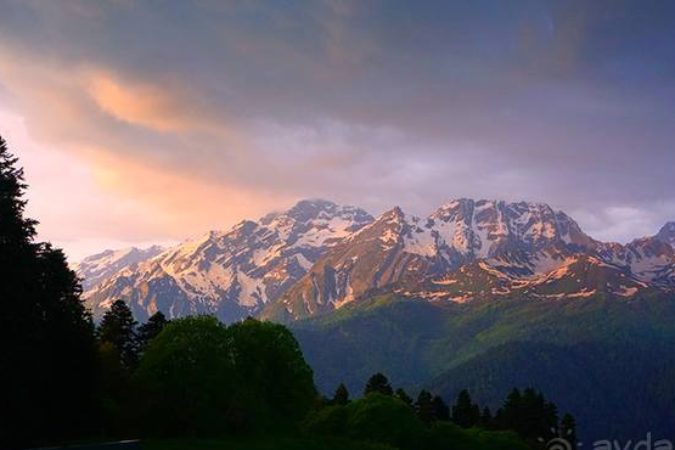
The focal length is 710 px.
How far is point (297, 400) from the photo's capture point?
252ft

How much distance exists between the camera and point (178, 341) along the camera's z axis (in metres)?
71.8

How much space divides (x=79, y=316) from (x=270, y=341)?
66.5 feet

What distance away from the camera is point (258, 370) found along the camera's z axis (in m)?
74.4

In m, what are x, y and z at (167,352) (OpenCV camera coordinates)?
(-16.87, 12.59, 70.36)

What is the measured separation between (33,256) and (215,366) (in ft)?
69.0

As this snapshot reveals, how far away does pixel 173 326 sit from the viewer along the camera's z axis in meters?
74.0

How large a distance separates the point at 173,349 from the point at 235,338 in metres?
7.87

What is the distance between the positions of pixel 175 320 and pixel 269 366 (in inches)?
442

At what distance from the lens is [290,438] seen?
188 feet

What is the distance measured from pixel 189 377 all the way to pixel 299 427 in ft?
49.4

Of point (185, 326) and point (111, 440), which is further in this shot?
point (185, 326)

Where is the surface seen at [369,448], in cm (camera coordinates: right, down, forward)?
(257, 1820, 5808)

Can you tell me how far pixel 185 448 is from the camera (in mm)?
45539

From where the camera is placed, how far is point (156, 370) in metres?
70.5

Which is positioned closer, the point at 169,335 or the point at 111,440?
the point at 111,440

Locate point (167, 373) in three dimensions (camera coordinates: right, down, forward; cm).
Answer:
(-1684, 1474, 7025)

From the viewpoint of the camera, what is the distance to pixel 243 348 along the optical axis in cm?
7584

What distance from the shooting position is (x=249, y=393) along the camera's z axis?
234ft

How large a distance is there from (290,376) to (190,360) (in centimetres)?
1185
